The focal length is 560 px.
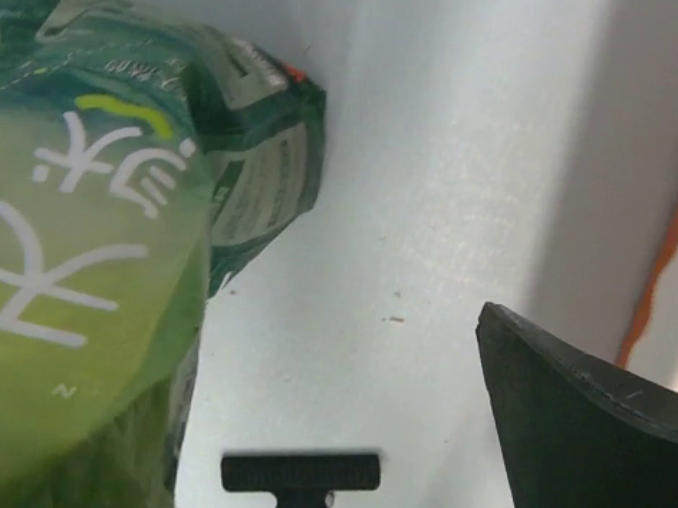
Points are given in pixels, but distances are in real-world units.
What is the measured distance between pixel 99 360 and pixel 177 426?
0.121 ft

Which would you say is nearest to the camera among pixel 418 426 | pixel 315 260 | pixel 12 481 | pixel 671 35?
pixel 12 481

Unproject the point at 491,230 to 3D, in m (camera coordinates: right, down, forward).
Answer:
(0.077, -0.012, 0.287)

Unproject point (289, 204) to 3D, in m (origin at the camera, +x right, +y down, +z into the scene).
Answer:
(-0.022, -0.022, 0.251)

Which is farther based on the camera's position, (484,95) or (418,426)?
(418,426)

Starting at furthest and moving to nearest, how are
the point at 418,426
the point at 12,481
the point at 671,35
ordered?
the point at 418,426 → the point at 671,35 → the point at 12,481

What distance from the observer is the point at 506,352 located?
0.124 metres

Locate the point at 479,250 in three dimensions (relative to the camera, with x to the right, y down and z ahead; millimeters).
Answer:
(72, -2, 292)

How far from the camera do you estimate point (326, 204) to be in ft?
0.951

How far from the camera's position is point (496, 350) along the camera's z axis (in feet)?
0.437

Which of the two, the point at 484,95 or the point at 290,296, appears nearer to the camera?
the point at 484,95

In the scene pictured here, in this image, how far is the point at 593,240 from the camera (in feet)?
0.933

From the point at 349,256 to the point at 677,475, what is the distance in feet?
0.795

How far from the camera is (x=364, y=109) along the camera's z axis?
27.0cm

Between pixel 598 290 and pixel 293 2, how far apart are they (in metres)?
0.209

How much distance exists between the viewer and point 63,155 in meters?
0.125

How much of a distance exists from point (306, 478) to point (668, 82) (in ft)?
0.970

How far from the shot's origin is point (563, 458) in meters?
0.092

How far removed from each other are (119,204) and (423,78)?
0.179m

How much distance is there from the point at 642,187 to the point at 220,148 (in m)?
0.208

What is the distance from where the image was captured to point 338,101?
269 mm

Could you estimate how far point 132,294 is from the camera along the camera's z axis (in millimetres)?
110

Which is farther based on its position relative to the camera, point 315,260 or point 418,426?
point 418,426
